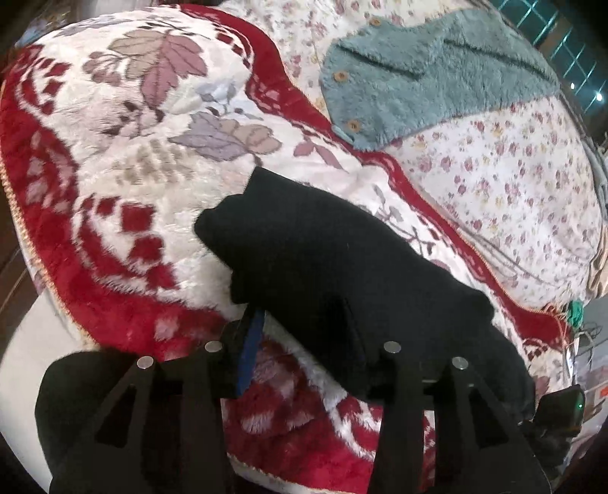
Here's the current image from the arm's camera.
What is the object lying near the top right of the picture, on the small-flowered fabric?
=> It is a fuzzy grey-green garment with buttons.
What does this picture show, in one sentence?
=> Black gripper jaws are over a bed with a red and cream leaf-patterned blanket, a folded black cloth item, and a fuzzy grey-green garment on a flowered sheet.
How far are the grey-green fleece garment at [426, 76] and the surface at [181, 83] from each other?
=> roughly 0.462 m
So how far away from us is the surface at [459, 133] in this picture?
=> roughly 0.379 m
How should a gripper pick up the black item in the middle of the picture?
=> Pinch a fold gently and lift slowly.
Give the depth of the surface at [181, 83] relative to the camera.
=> roughly 0.221 m
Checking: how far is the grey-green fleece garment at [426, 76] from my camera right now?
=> roughly 0.341 m
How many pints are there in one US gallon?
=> Eight pints
